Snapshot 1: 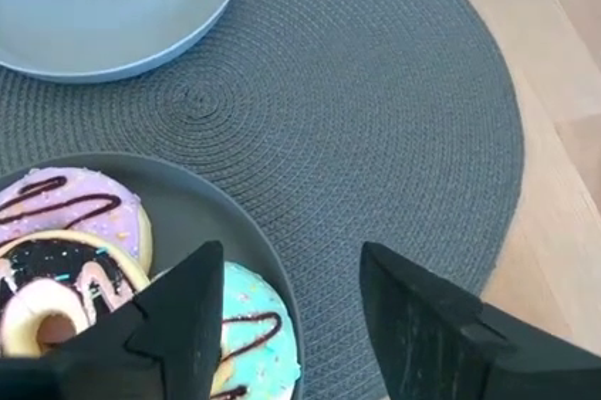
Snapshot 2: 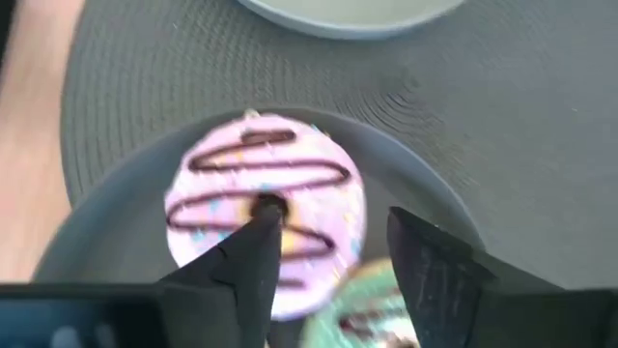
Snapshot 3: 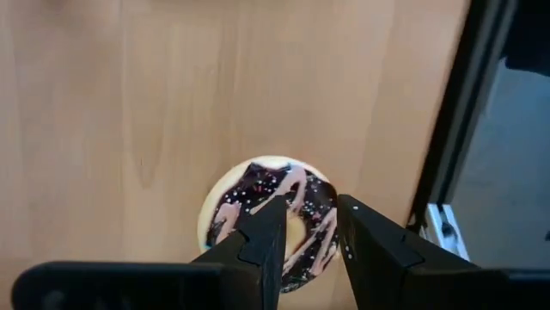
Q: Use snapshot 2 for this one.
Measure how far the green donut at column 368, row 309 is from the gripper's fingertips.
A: ~33 mm
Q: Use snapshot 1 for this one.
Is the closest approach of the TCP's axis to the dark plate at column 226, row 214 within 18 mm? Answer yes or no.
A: No
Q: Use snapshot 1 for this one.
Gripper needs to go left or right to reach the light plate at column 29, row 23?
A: Left
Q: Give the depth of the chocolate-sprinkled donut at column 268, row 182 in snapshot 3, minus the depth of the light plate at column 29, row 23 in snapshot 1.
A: -127 mm
